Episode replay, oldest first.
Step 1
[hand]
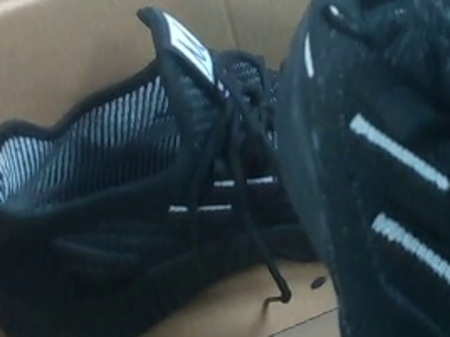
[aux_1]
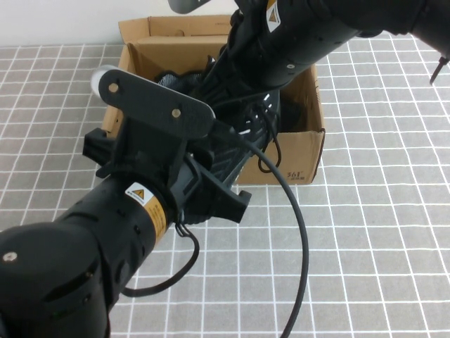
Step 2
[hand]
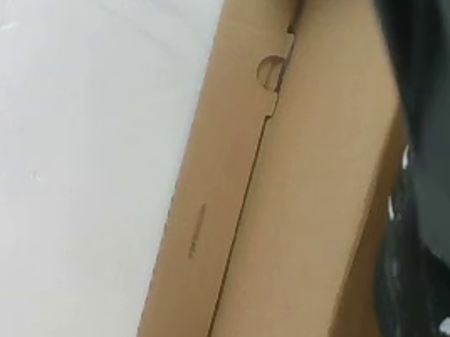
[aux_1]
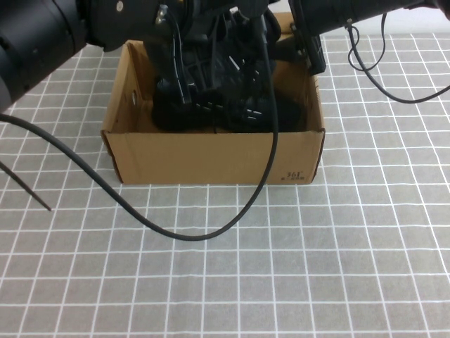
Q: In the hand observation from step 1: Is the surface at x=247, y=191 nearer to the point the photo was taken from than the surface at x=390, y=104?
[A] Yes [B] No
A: B
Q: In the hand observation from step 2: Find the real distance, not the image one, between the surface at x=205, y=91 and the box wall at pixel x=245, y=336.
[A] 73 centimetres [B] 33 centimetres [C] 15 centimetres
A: C
